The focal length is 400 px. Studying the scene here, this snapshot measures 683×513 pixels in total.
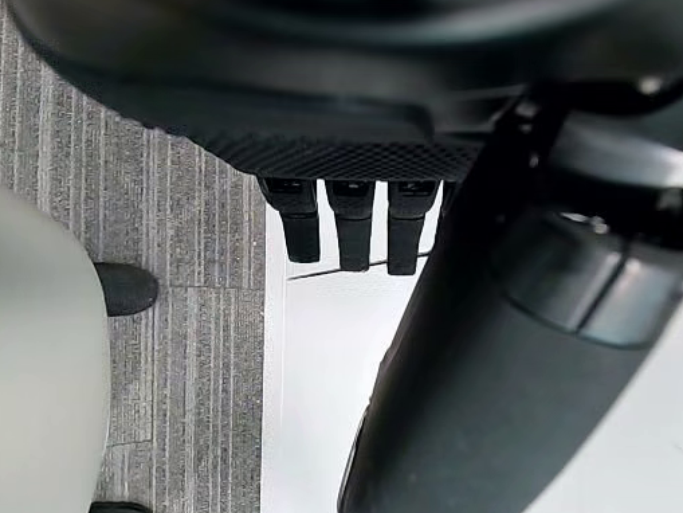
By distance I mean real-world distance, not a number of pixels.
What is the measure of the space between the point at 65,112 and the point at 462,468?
68.1 centimetres

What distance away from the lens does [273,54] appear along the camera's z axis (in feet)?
0.160

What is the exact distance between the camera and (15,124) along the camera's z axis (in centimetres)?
55.5

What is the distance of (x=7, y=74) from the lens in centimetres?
55.7

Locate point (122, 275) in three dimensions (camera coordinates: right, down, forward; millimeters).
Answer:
(-289, 28, 564)

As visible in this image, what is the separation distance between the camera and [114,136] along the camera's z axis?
0.603 metres

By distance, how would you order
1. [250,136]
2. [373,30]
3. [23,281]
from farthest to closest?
[23,281] > [250,136] > [373,30]

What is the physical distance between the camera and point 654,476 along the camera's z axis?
0.496ft

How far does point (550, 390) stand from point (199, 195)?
0.650 m

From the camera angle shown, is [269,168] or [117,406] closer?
[269,168]

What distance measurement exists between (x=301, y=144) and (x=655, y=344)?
0.215 ft

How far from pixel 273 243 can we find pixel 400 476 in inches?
23.31

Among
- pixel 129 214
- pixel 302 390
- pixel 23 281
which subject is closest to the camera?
pixel 23 281

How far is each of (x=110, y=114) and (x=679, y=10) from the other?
2.246 ft

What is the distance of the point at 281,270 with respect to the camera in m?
0.604

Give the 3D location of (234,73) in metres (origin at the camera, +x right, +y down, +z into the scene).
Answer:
(-0.012, -0.022, 0.051)

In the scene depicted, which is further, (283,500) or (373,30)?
(283,500)

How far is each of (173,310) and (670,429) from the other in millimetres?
600

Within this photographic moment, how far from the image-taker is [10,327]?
15.7 cm

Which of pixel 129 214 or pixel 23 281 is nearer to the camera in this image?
pixel 23 281

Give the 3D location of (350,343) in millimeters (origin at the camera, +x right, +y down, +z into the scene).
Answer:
(11, 87, 399)

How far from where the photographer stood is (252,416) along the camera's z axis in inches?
25.07

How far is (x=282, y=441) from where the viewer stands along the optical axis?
55.5 cm
